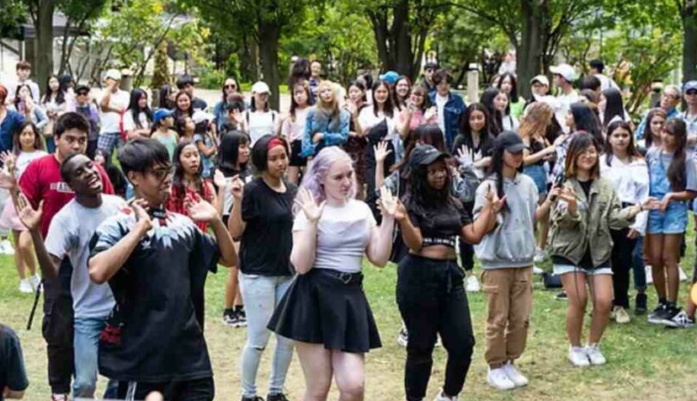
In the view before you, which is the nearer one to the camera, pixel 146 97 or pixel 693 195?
pixel 693 195

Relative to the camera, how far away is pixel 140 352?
17.1 feet

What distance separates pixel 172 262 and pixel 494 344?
354cm

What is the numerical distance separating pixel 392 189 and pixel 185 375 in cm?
489

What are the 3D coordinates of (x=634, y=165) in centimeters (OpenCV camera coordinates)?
(245, -30, 987)

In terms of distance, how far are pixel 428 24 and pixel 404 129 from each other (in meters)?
12.6

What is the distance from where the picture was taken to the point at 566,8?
2331 cm

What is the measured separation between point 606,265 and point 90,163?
418 cm

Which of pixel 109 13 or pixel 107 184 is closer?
pixel 107 184

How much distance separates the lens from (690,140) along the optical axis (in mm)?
11091

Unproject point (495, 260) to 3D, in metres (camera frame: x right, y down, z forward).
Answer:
(1.04, 0.43, 8.10)

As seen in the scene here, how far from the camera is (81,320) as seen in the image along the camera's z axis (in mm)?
6423

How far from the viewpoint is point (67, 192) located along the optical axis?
7.46 m

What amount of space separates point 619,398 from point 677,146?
2.76 metres

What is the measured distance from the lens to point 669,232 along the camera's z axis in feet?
32.6

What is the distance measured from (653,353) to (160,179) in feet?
16.9

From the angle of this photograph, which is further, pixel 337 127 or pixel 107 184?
pixel 337 127

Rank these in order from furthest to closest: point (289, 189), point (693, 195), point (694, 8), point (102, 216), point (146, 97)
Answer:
point (694, 8)
point (146, 97)
point (693, 195)
point (289, 189)
point (102, 216)

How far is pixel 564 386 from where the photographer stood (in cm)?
834

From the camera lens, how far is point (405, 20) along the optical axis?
977 inches

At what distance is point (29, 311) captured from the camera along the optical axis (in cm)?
1024

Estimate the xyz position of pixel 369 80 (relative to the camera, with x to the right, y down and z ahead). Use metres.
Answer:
(0.29, -1.72, 16.47)

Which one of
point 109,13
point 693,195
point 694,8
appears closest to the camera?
point 693,195
